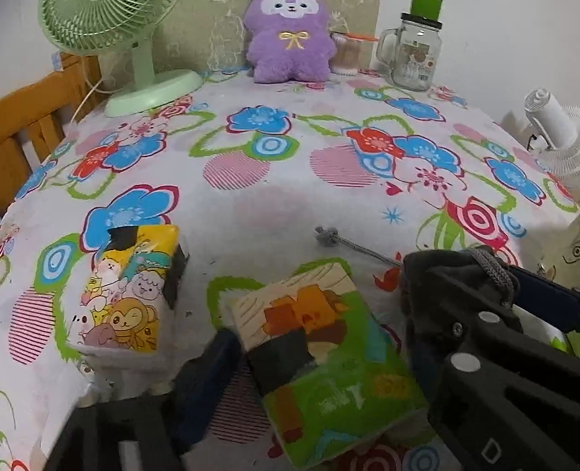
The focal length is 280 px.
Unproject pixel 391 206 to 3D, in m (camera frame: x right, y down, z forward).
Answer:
(0.070, -0.021, 0.188)

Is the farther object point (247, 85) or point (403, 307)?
point (247, 85)

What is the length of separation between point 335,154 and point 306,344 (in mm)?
178

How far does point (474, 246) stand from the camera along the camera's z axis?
0.161 meters

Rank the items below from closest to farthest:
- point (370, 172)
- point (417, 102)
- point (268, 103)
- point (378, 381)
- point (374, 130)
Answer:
point (378, 381) → point (370, 172) → point (374, 130) → point (268, 103) → point (417, 102)

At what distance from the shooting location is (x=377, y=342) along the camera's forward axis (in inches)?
3.72

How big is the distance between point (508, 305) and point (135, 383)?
176mm

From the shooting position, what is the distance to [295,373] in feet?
0.303

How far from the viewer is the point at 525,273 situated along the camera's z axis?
101 millimetres

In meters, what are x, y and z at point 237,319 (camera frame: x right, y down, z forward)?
(-0.023, 0.035, 0.115)

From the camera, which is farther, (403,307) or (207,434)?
(403,307)

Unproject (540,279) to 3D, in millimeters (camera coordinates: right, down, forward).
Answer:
(116, 18, 92)

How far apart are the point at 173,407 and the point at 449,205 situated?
0.214 m

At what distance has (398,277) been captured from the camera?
14.6 centimetres

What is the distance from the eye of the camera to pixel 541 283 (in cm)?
9.1

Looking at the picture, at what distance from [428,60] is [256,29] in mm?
287

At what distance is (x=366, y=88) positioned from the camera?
392mm

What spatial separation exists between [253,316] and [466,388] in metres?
0.087

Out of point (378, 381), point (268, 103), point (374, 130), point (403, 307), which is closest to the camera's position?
point (378, 381)

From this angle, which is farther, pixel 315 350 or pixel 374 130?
pixel 374 130

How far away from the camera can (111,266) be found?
12.4cm

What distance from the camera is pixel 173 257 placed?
134mm

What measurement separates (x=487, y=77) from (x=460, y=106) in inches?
11.95
